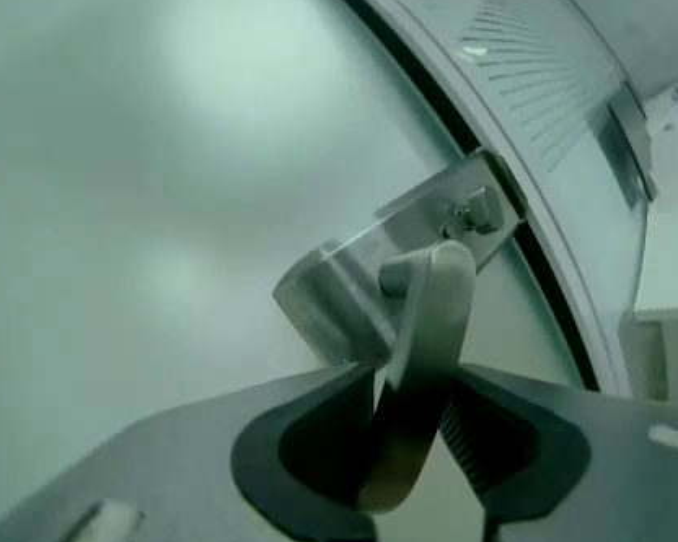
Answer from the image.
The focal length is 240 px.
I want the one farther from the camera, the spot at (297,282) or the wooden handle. No wooden handle in view, so I can't say.
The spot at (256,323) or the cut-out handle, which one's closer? I can't see the cut-out handle here.
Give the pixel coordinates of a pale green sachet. I can't spot any pale green sachet.
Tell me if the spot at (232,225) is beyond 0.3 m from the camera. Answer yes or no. no
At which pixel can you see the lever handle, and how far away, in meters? (426,323), 0.089 m
